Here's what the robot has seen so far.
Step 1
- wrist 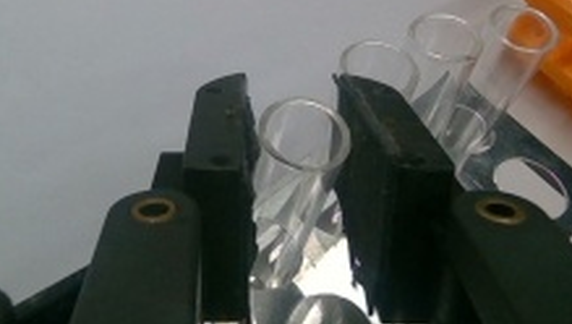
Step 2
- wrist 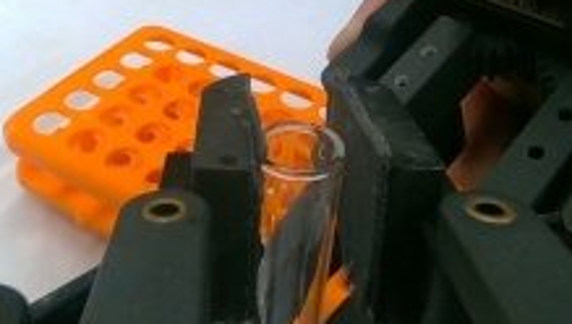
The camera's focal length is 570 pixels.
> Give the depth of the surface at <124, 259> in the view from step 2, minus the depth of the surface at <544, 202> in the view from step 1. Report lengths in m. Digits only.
-0.087
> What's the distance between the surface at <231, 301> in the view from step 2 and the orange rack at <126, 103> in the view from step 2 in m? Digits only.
0.214
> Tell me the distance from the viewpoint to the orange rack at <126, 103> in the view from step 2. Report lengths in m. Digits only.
0.281
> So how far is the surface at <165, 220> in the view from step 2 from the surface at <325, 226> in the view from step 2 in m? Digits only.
0.031
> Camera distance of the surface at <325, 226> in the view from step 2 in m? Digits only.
0.095
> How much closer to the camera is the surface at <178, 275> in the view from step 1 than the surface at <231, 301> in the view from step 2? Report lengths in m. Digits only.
0.025
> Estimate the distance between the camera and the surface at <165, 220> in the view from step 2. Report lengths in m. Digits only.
0.072
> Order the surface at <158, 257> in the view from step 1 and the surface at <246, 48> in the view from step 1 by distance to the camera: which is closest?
surface at <158, 257> in the view from step 1
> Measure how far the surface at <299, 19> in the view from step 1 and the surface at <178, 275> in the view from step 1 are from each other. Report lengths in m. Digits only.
0.242
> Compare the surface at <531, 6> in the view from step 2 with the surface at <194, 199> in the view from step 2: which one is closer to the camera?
surface at <194, 199> in the view from step 2
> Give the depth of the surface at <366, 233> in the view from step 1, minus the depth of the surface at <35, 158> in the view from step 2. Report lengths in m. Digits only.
-0.167
